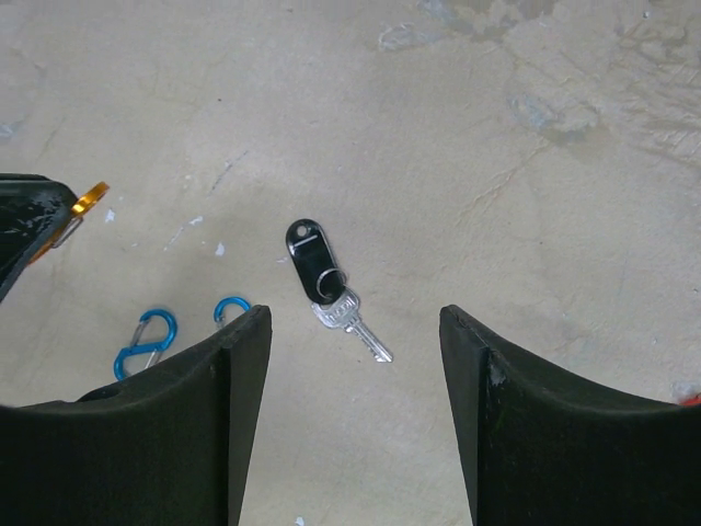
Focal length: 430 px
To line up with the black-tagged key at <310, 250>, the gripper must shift left.
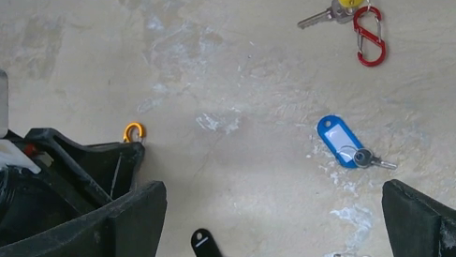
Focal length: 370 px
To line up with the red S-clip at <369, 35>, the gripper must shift right.
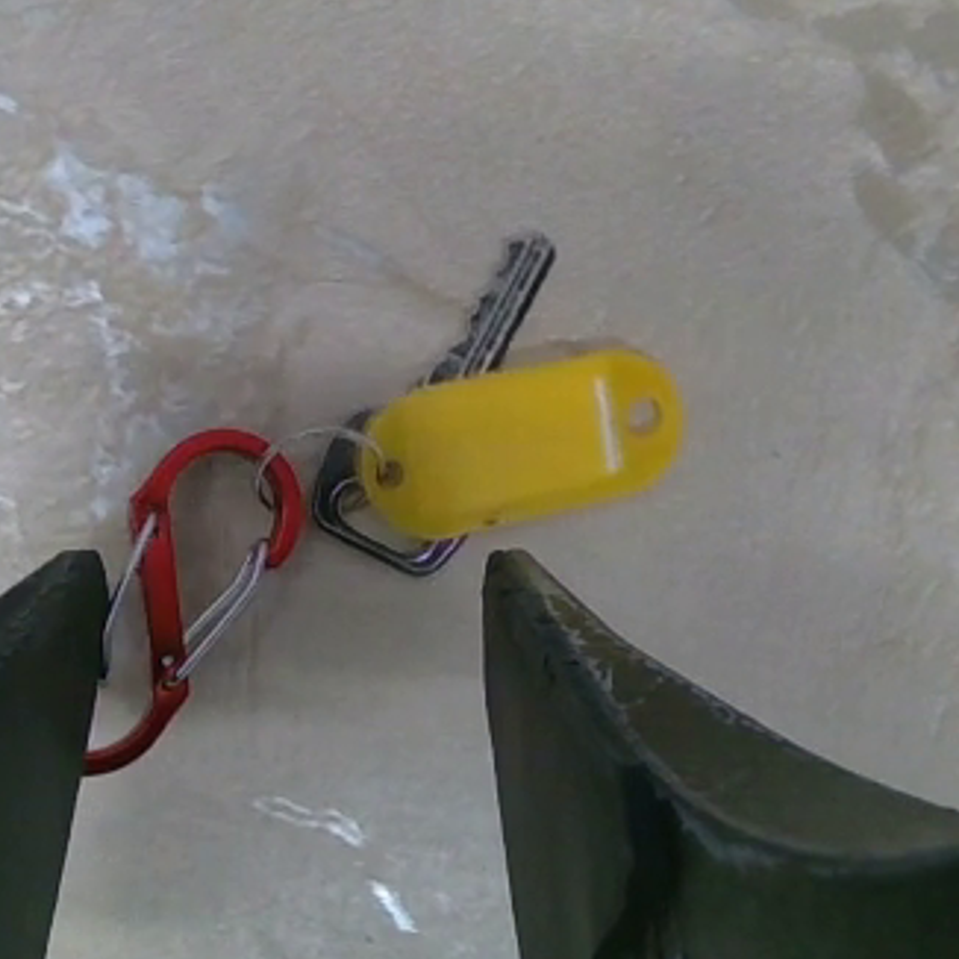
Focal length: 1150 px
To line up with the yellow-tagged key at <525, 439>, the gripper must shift right.
